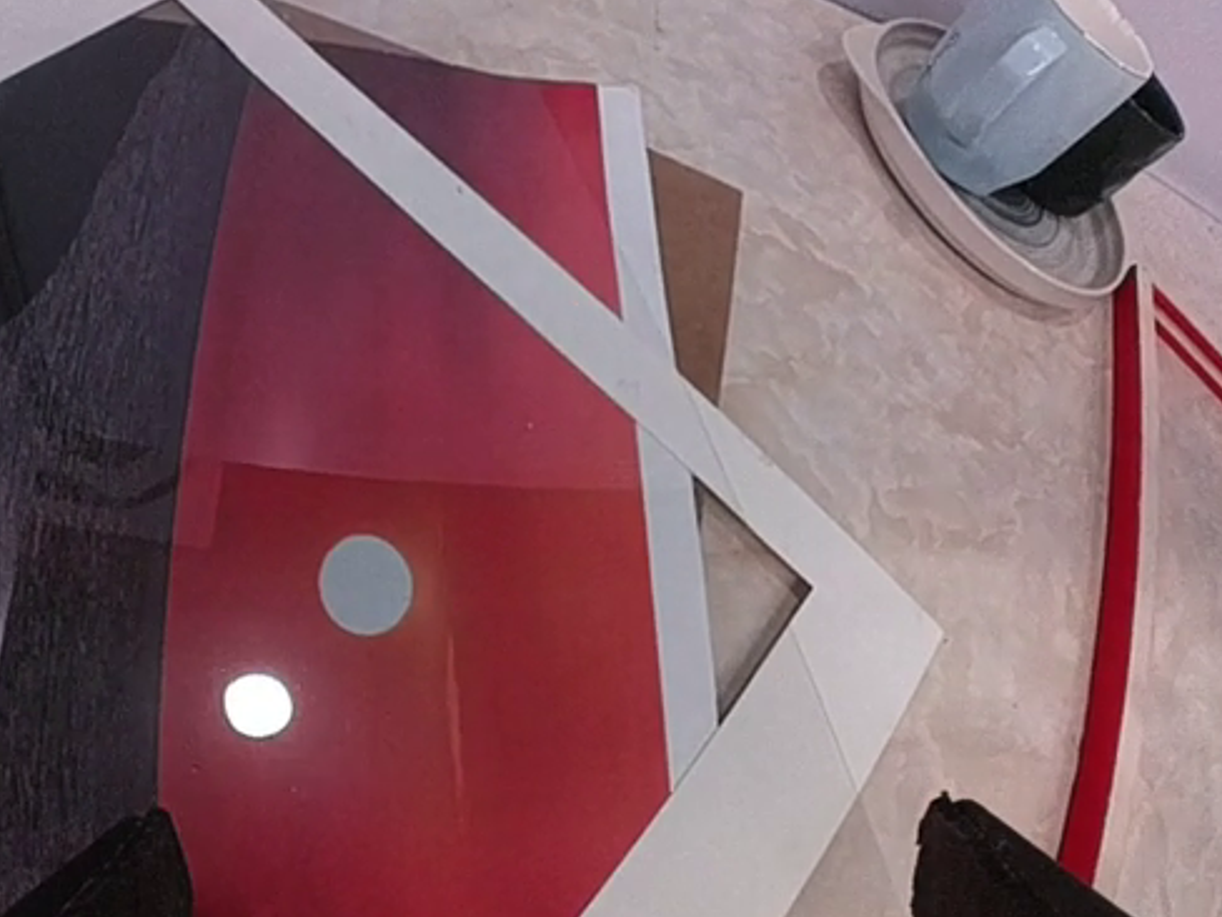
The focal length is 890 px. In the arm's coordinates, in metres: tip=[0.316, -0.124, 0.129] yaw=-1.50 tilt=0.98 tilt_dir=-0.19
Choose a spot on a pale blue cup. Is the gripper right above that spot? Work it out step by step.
Pale blue cup: pixel (1042, 56)
Spot straight below the gripper: (371, 862)
Gap right in the picture ≈ 0.219 m
Gap up in the picture ≈ 0.260 m
Picture right, in the arm's axes = (cos(yaw), sin(yaw)) = (cos(-1.50), sin(-1.50)) = (0.071, -0.997)
Picture up, in the arm's axes = (-sin(yaw), cos(yaw)) = (0.997, 0.071)
Move = gap right × picture right + gap up × picture up = 0.219 × (0.071, -0.997) + 0.260 × (0.997, 0.071) = (0.275, -0.200) m
Target = tip + move = (0.316, -0.124) + (0.275, -0.200) = (0.591, -0.324) m
Length of the move = √(0.275² + (-0.200)²) = 0.340 m
Lined up (within 0.02 m)? 0.340 ≥ 0.02, so no
